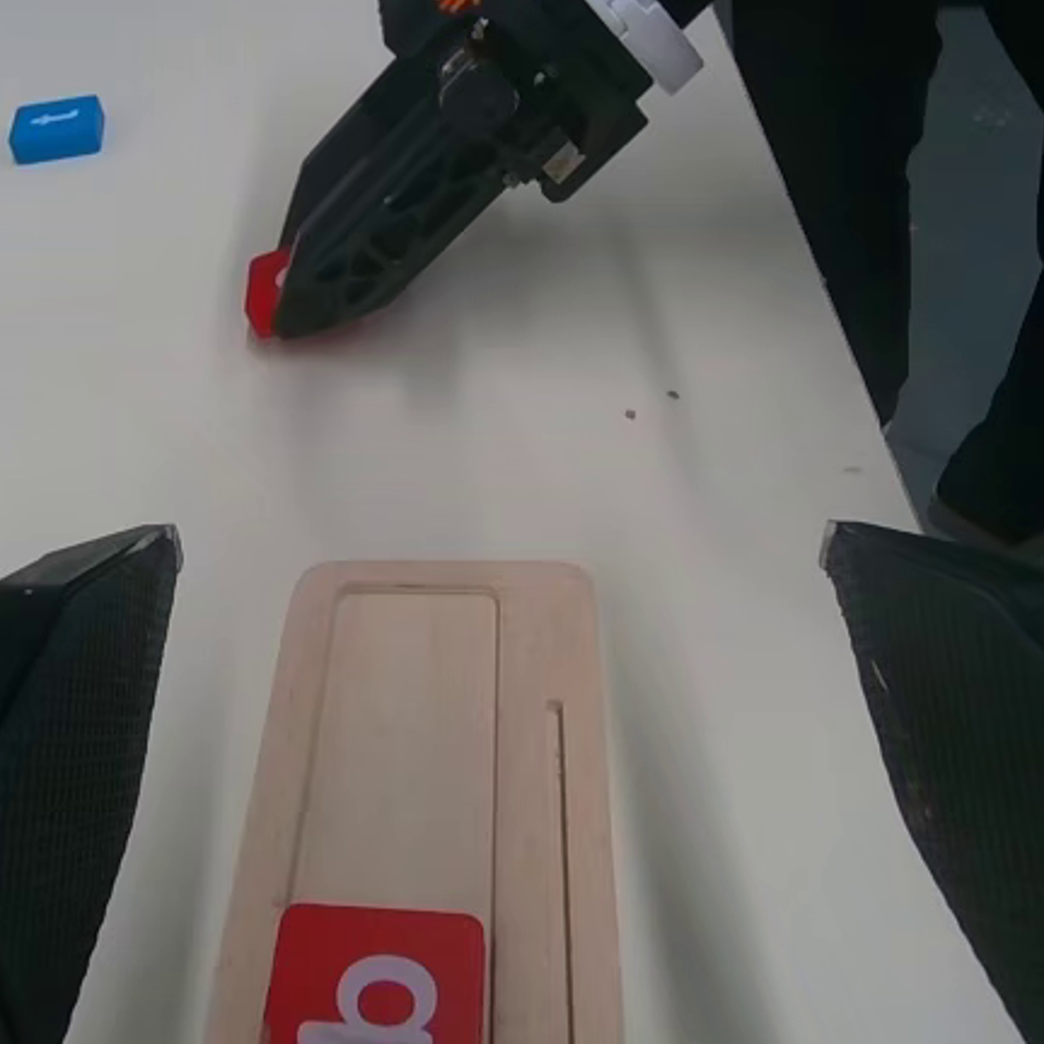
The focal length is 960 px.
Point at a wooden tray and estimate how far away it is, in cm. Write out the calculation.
Position in the image: (433, 755)
Opposite edges: (252, 803), (607, 803)
Apparent size = 607 - 252 = 355 px
Physical size ~ 6.0 cm
Distance = focal length * physical size / apparent size = 960 * 6.0 / 355 = 16.2 cm
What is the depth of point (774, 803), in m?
0.160
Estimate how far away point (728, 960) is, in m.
0.145
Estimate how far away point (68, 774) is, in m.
0.074
